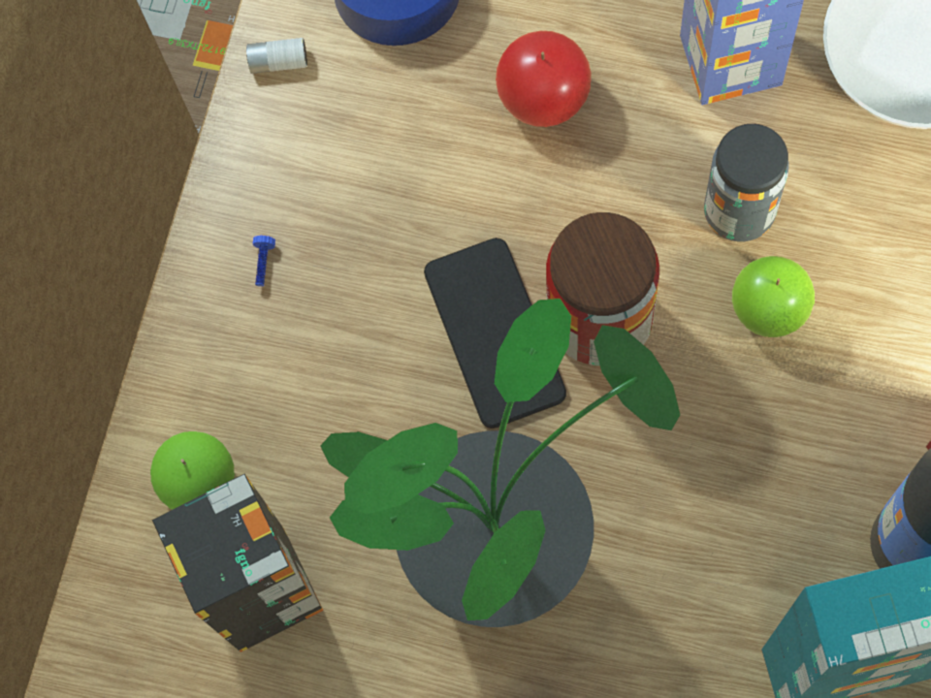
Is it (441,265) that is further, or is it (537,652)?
(441,265)

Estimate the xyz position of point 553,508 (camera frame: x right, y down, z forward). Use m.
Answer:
(0.065, 0.118, 1.345)

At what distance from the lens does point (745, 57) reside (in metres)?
1.510

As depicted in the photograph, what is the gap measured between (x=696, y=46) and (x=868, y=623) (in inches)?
22.49

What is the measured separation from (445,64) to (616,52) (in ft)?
0.492

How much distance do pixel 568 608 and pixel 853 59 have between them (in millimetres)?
536

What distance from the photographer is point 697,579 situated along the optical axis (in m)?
1.457

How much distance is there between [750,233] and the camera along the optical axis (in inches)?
59.70

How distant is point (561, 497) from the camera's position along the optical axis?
1347mm

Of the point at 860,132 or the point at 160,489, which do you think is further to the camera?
the point at 860,132

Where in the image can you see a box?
[237,564]

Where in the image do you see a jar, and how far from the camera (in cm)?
[603, 279], 139.2 cm

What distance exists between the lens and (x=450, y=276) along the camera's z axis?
5.041 feet

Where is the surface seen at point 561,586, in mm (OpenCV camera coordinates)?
(70, 172, 1327)

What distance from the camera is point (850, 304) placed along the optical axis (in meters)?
1.519

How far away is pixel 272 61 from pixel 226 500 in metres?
0.462

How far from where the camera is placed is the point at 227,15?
8.271ft

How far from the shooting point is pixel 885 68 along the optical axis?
157.7cm
